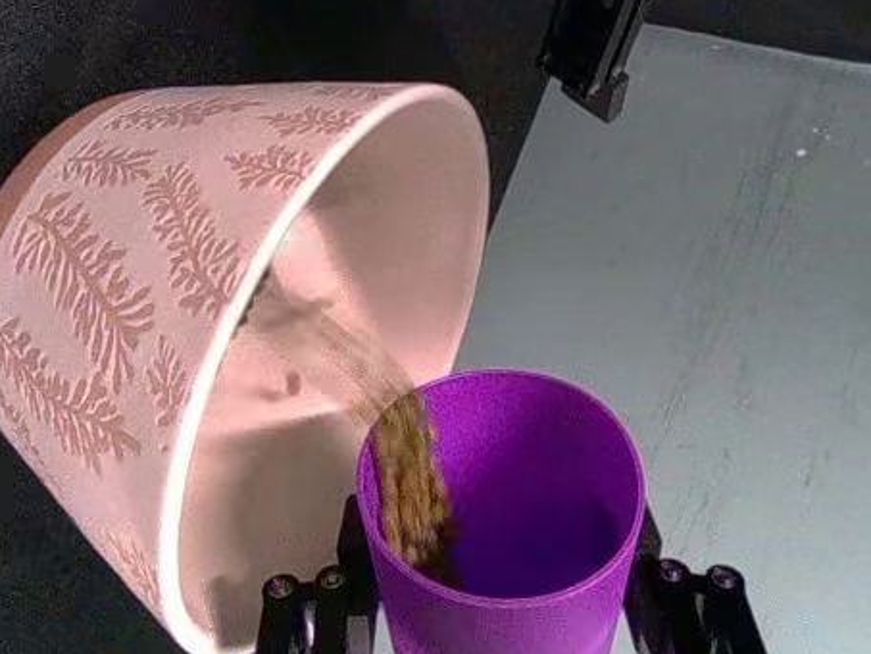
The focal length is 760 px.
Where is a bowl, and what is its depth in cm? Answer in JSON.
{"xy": [120, 301], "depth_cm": 13.0}
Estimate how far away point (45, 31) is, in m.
0.16
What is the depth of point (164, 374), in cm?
12.1
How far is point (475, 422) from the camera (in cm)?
16.3
